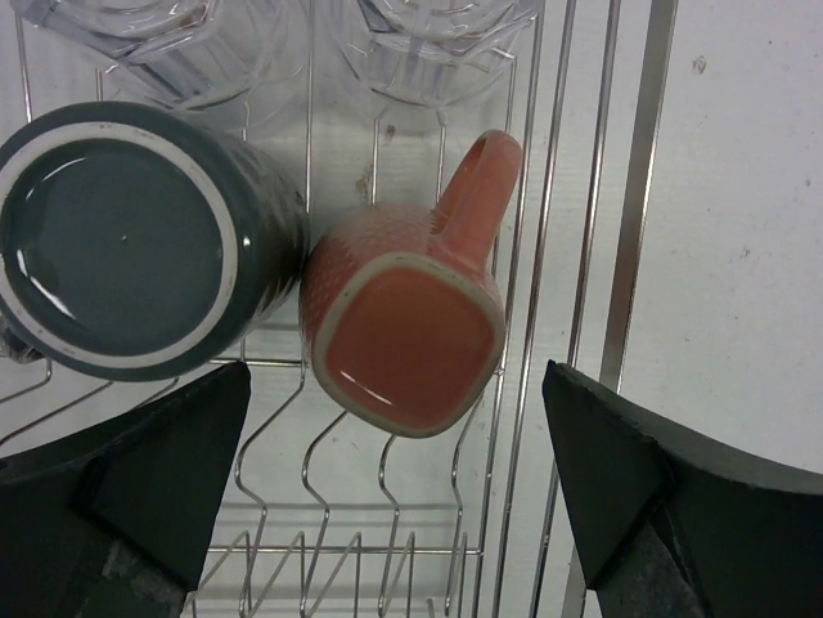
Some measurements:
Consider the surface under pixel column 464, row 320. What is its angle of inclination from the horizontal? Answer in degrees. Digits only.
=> 6
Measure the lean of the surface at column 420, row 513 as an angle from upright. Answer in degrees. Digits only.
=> 89
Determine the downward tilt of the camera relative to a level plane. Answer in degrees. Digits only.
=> 76
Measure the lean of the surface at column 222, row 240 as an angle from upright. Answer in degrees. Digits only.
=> 85
